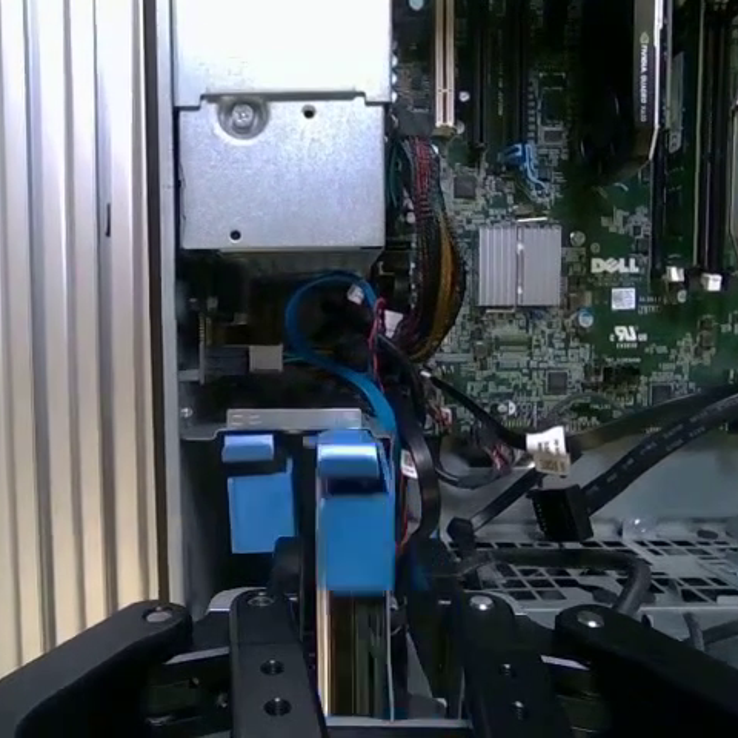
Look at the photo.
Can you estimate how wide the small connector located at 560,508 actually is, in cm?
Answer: 1.4
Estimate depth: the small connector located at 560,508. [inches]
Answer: 6.2
